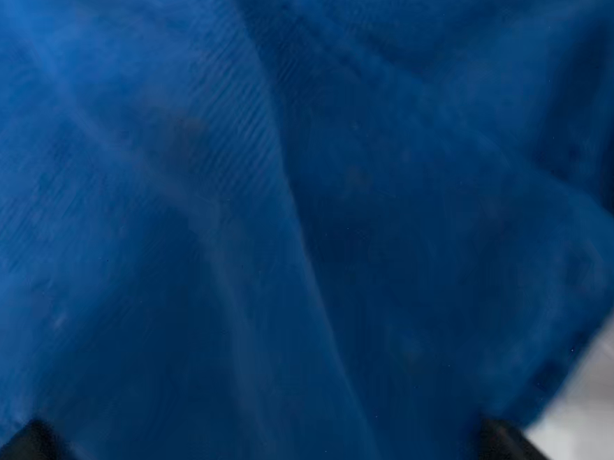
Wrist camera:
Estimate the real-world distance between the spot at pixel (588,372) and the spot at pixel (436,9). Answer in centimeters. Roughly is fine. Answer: 9 centimeters
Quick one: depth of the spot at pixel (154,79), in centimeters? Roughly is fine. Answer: 8 centimeters
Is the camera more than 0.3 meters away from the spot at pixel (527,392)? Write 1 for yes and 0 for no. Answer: 0
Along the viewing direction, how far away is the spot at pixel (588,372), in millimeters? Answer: 122 millimeters
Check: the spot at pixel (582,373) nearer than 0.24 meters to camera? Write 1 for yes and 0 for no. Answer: 1
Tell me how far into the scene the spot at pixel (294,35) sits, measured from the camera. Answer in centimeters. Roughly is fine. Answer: 9 centimeters
